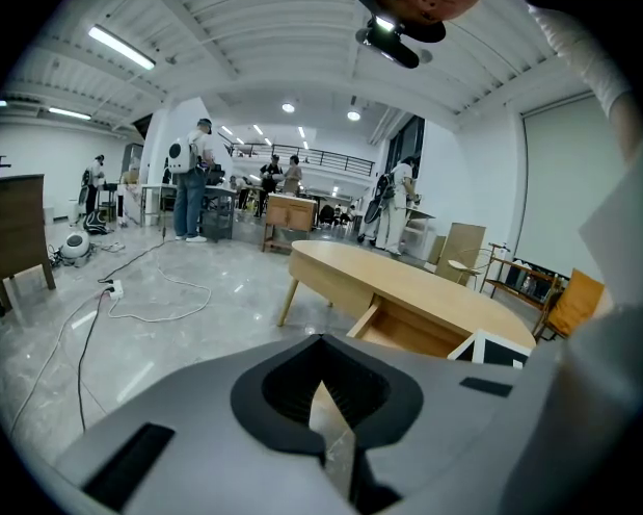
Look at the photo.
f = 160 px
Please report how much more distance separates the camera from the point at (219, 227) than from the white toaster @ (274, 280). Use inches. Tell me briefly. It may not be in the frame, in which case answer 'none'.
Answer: none
What distance separates the table @ (405, 279) from the camera (inches)? Answer in a sentence. It may not be in the frame, in which case answer 'none'.
Answer: The range from the camera to the table @ (405, 279) is 19.9 in.
Report the depth value at the point at (284, 336). Use inches. Answer in a sentence.
Answer: The distance from the camera to the point at (284, 336) is 28.1 in.
